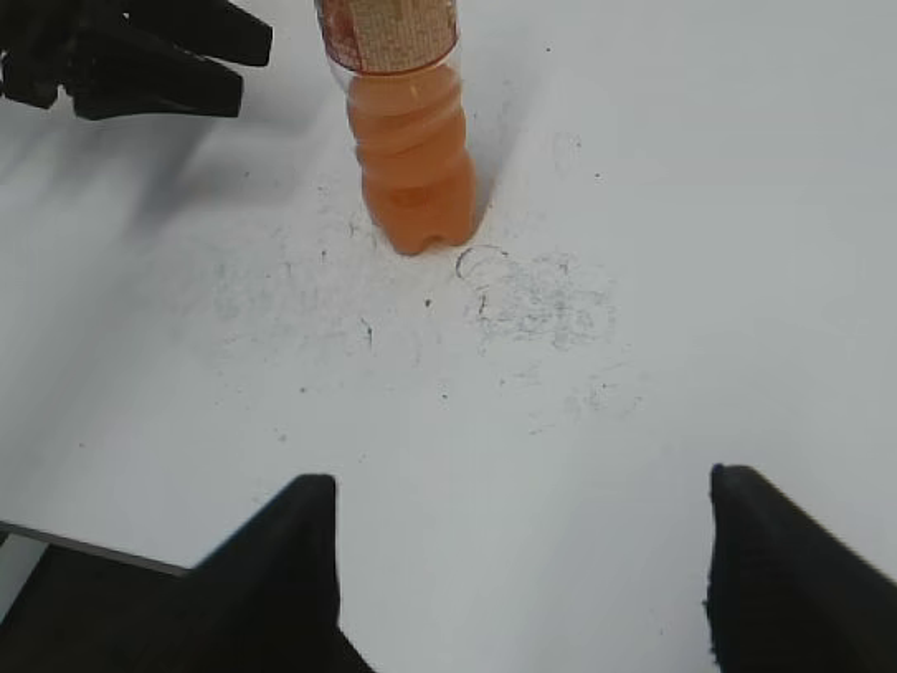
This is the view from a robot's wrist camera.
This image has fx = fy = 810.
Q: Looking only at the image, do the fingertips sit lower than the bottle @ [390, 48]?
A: yes
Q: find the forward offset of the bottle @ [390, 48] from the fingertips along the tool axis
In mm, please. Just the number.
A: 246
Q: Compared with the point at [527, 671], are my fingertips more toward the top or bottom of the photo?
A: top
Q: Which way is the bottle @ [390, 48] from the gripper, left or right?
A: left
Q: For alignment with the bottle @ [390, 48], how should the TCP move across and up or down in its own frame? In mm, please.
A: 48 left and 54 up
